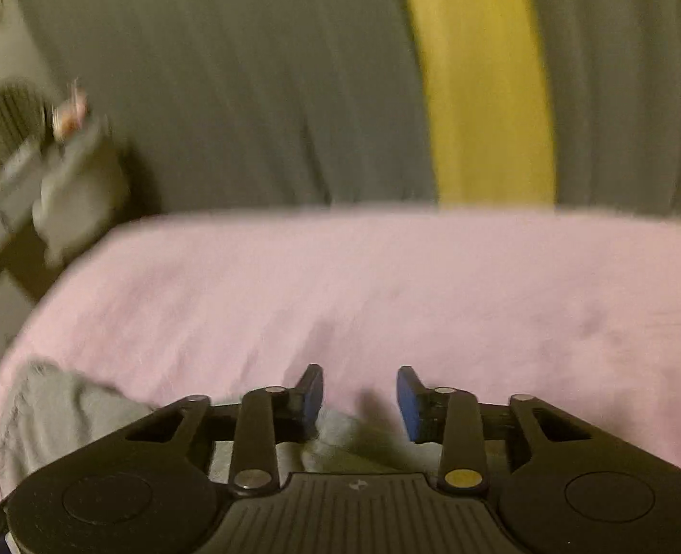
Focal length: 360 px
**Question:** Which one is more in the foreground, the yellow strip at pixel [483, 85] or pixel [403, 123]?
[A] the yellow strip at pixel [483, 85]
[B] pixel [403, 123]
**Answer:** [A] the yellow strip at pixel [483, 85]

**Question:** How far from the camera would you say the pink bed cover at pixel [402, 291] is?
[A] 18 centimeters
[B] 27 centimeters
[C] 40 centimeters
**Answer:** [B] 27 centimeters

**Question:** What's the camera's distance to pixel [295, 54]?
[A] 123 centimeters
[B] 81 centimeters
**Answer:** [B] 81 centimeters

